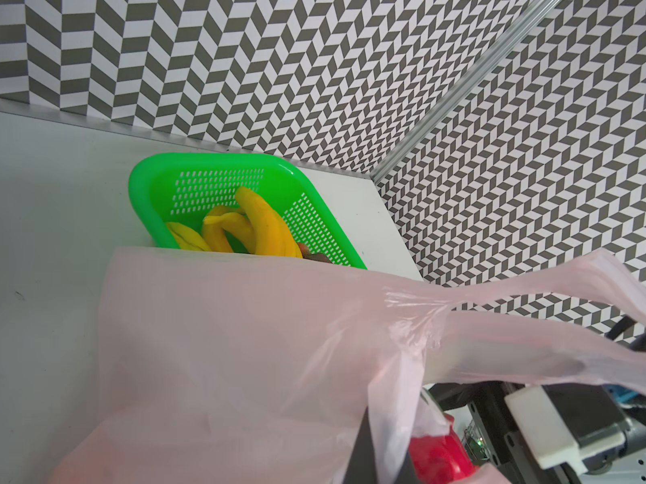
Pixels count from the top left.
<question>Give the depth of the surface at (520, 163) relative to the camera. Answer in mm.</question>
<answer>It's 624mm away.</answer>
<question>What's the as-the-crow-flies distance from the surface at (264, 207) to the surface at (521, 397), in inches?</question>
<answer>Roughly 13.9in.</answer>
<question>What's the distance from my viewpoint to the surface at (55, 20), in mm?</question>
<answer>I'd estimate 376mm.</answer>
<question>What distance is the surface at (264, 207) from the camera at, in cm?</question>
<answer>Depth: 40.2cm.</answer>
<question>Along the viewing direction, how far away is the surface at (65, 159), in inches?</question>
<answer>Estimated at 16.3in.</answer>
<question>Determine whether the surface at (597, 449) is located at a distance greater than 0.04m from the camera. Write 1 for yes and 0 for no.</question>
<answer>1</answer>
